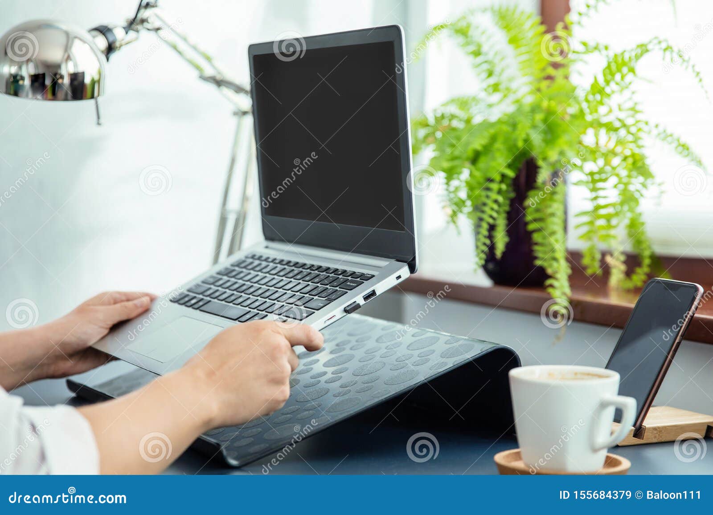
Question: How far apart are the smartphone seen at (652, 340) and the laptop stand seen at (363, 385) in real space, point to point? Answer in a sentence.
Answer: In the real scene, the smartphone seen at (652, 340) and the laptop stand seen at (363, 385) are separated by 241mm, point to point.

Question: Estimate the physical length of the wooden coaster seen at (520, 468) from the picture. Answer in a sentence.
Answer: In the real world, the longest dimension of the wooden coaster seen at (520, 468) is about 96mm.

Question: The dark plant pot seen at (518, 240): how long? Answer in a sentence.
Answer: The longest visible dimension of the dark plant pot seen at (518, 240) is 153mm.

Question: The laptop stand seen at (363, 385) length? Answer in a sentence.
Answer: The real-world length of the laptop stand seen at (363, 385) comes to approximately 372mm.

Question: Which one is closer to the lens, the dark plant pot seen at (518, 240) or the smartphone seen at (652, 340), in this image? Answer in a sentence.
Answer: From the camera's viewpoint, the closer of the dark plant pot seen at (518, 240) and the smartphone seen at (652, 340) is the smartphone.

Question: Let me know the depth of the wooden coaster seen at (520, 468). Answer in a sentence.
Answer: In this image, the depth of the wooden coaster seen at (520, 468) is roughly 728mm.

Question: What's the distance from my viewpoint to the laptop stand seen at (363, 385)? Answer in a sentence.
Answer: The photo places the laptop stand seen at (363, 385) at a depth of 850mm.

